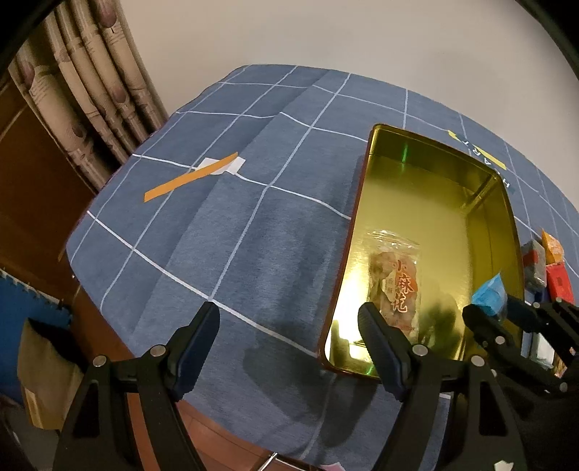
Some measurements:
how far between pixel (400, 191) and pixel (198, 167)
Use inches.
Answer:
9.6 inches
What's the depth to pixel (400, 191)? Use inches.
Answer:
8.5 inches
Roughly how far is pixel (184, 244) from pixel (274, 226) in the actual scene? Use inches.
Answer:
3.5 inches
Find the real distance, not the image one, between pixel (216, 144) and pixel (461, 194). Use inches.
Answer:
13.0 inches
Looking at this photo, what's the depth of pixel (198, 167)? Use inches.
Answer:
10.1 inches
